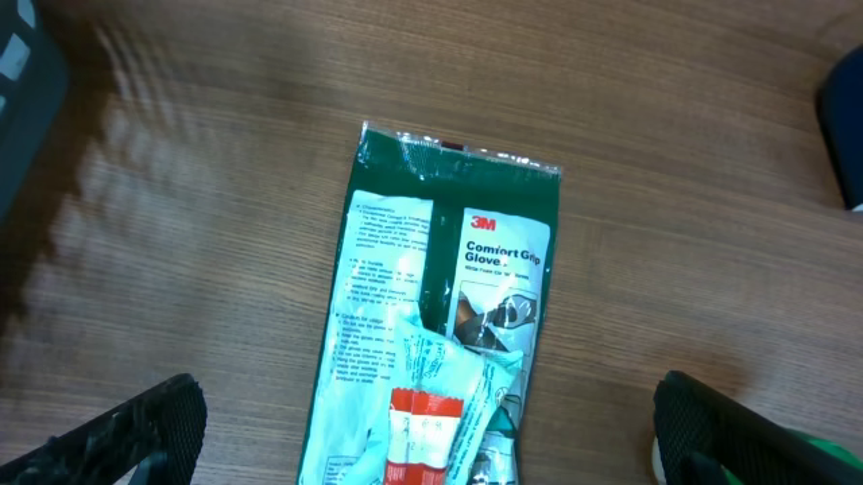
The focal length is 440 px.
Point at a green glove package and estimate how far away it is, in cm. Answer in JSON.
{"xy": [445, 253], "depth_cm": 27.0}
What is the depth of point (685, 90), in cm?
33.3
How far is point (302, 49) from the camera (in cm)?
29.4
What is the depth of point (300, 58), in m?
0.292
